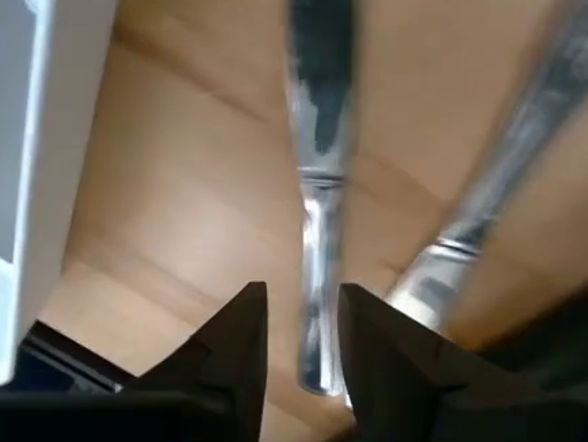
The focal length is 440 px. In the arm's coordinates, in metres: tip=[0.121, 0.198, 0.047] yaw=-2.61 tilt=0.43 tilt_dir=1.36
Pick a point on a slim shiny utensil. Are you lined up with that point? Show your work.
Slim shiny utensil: at (325, 91)
Spot straight below the gripper: (339, 192)
Offset right in the image ~ -0.008 m
Offset up in the image ~ 0.032 m
Image right, in the arm's axes = (cos(yaw), sin(yaw)) = (cos(-2.61), sin(-2.61)) = (-0.862, -0.507)
Image up, in the arm's axes = (-sin(yaw), cos(yaw)) = (0.507, -0.862)
Move = offset right * image right + offset up * image up = -0.008 * (-0.862, -0.507) + 0.032 * (0.507, -0.862) = (0.023, -0.024) m
Target = tip + move = (0.121, 0.198) + (0.023, -0.024) = (0.144, 0.174) m
Distance to move = sqrt(0.023**2 + (-0.024)**2) = 0.033 m
Lined up (within 0.02 m)? 0.033 >= 0.02, so no
